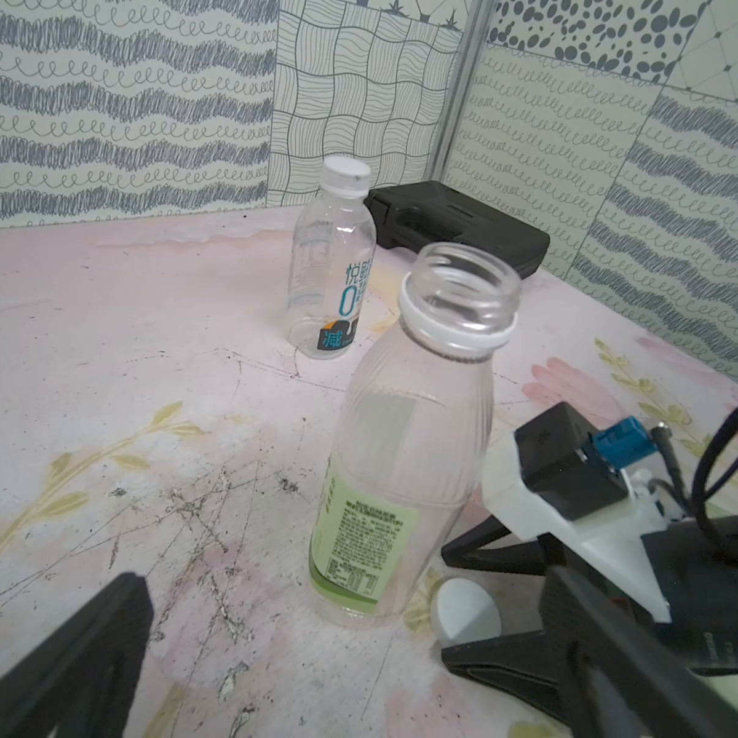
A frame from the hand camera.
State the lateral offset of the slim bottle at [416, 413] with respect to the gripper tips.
right: 2.5 cm
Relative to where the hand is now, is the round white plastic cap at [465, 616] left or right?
right
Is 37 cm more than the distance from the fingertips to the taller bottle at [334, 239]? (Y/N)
Y
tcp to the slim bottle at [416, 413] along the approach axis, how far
~6.0 cm
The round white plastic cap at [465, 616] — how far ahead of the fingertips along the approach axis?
~9.5 cm
